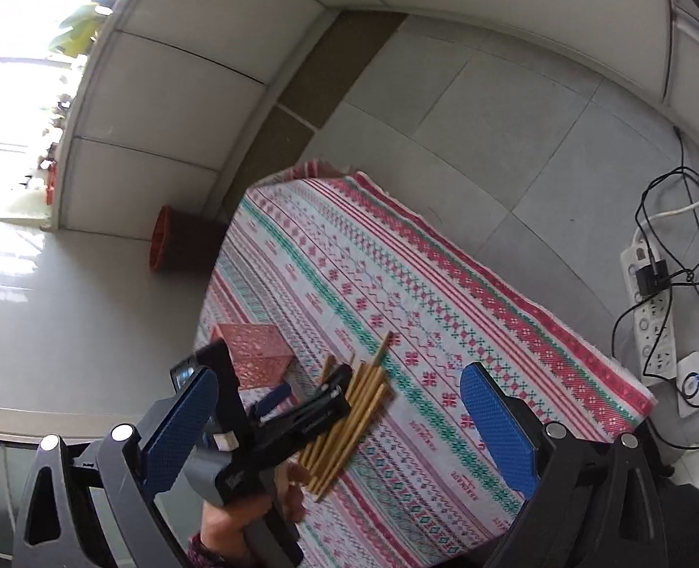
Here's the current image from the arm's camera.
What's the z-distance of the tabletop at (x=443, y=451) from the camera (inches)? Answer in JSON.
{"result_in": 10.2}
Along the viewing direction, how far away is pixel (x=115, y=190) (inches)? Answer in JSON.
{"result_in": 34.6}
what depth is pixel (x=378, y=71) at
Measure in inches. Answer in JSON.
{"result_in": 27.9}
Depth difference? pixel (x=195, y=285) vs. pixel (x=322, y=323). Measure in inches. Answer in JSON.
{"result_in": 29.6}
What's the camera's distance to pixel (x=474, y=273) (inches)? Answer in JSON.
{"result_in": 11.1}
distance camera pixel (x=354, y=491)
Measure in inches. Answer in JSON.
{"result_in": 12.7}
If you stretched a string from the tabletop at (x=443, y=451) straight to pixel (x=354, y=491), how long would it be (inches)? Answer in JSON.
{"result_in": 5.7}
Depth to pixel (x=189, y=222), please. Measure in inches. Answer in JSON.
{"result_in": 39.1}
